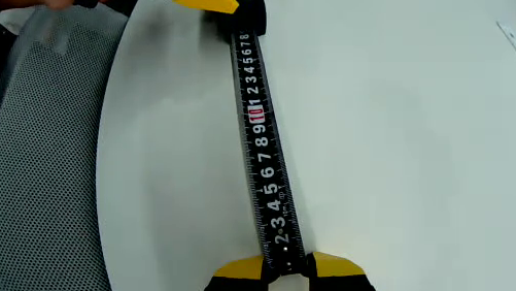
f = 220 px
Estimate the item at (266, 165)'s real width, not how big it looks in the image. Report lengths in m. 0.02 meters
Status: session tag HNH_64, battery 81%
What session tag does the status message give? The session tag is HNH_64.
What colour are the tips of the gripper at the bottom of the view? The gripper tips are yellow.
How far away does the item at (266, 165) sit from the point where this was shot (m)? 0.13 meters
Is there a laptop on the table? No, there isn't one.
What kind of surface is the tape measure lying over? It is over a smooth white tabletop with a curved edge.
